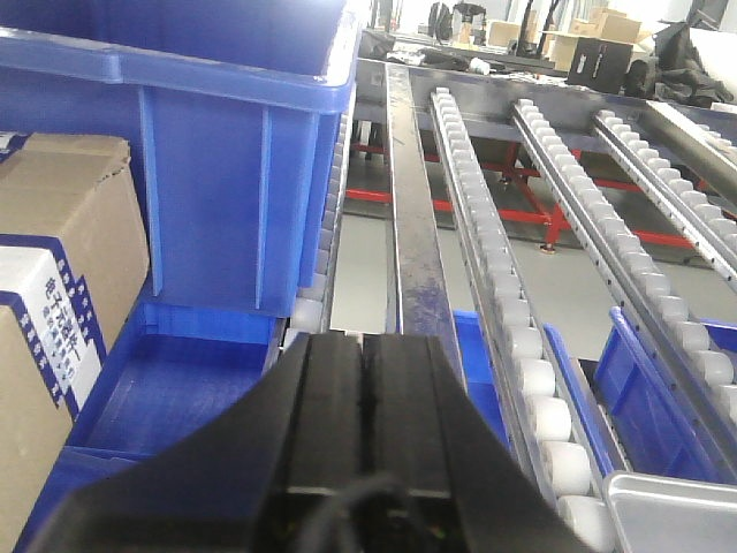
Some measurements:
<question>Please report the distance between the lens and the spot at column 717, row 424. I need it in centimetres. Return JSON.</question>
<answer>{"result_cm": 40.8}</answer>
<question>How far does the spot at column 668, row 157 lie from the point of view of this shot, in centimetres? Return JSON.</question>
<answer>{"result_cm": 89.9}</answer>
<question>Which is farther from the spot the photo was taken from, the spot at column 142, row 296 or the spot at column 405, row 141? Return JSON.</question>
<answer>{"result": "spot at column 405, row 141"}</answer>
